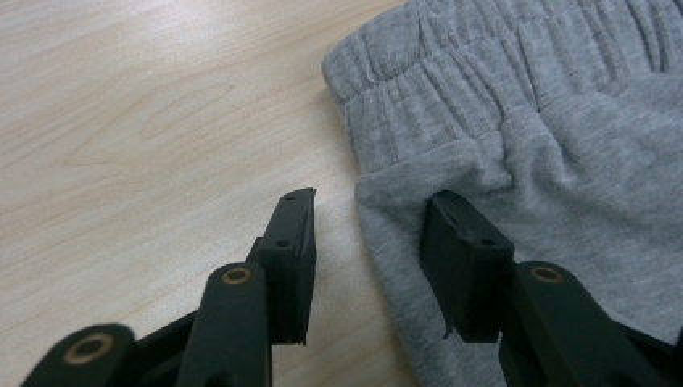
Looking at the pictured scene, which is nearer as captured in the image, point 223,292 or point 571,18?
point 223,292

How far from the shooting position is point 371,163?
9.6 cm

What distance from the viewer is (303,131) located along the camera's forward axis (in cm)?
12.9

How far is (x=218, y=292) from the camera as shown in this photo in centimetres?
6.4

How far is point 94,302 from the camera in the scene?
0.110 meters

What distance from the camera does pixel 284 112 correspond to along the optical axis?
0.131 meters

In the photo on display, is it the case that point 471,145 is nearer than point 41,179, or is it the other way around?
point 471,145

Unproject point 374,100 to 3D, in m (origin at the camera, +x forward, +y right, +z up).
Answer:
(0.096, 0.009, 0.026)

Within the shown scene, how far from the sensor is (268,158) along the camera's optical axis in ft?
0.412

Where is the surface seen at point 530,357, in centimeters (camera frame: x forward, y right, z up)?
(6.2, 3.4, -2.9)

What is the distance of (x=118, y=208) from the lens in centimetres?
11.9

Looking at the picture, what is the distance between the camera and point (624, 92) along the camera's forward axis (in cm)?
9.6

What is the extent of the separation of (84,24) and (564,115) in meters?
0.178

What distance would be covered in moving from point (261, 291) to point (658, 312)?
4.09 inches

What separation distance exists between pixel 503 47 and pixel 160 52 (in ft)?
0.411

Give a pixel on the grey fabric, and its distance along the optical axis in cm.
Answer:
[564,145], 9.3 cm

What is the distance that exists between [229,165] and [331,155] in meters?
0.036

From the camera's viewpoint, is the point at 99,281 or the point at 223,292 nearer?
the point at 223,292
